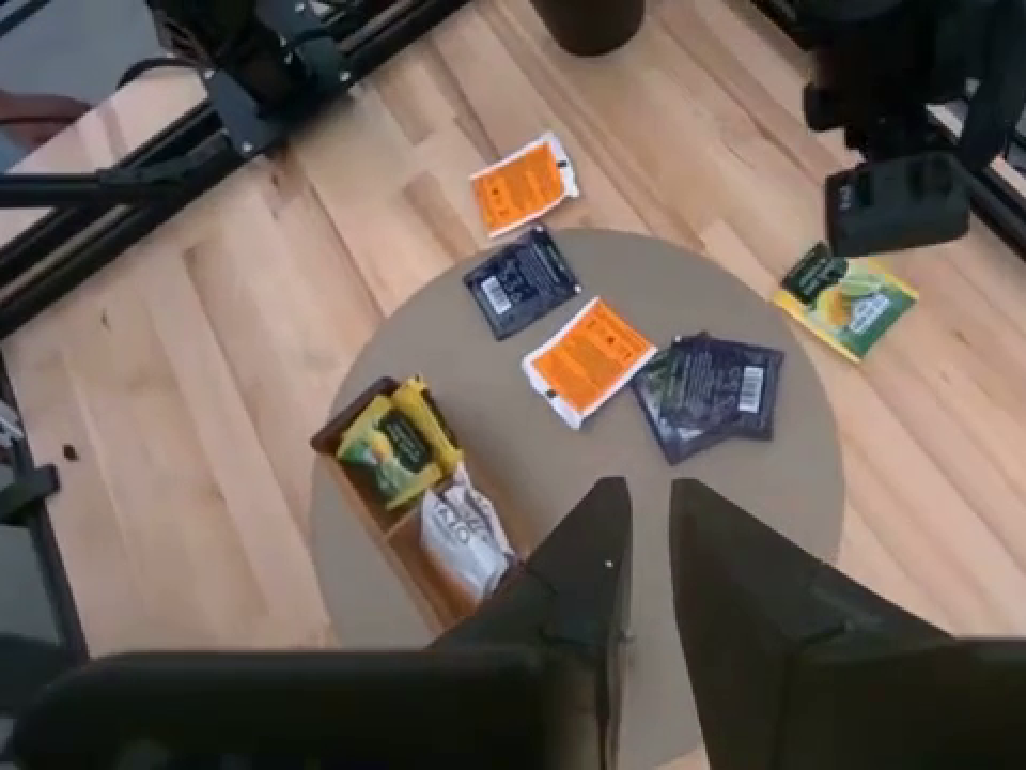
If the yellow-green packet seen at [843, 296] had to go to where the dark blue packet seen at [725, 373] is, what would the move be in the camera's left/right, up/down and forward/back directions? No need to be exact.
Answer: Left 80 mm; down 52 mm; forward 1 mm
Pretend the robot grabs the orange packet seen at [591, 356] and brings it to the yellow-green packet seen at [843, 296]. Does the gripper carry it left or right in the frame?
Answer: Right
Please say whether the orange packet seen at [591, 356] is narrow enough for gripper fingers that open to 40 mm. (Y/N)
Answer: N
Is the 100 mm opening of the gripper wide enough for the dark blue packet seen at [725, 373]? (Y/N)
Answer: Y
